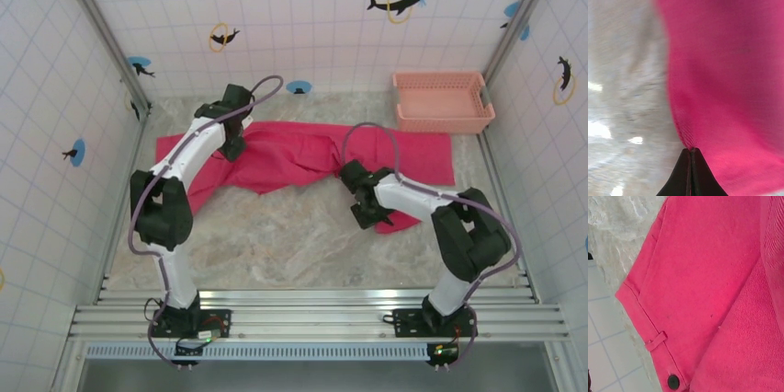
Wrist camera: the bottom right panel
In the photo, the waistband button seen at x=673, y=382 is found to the left of the gripper.
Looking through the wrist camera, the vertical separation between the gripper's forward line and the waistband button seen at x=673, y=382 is 17.5 centimetres down.
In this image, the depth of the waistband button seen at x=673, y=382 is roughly 31.0 centimetres.
